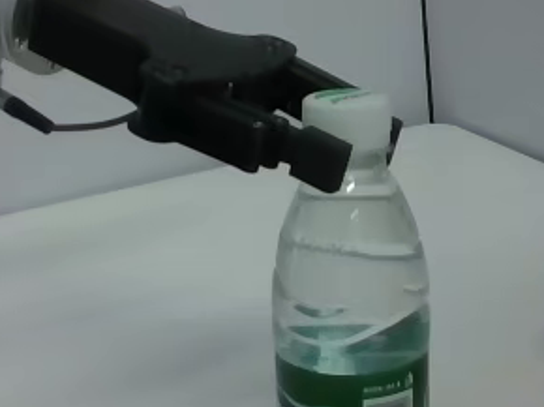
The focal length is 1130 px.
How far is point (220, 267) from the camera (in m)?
0.752
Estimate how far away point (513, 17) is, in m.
0.888
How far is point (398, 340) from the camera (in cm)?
41.8
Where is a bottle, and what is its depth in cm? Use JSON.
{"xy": [351, 276], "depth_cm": 40.9}
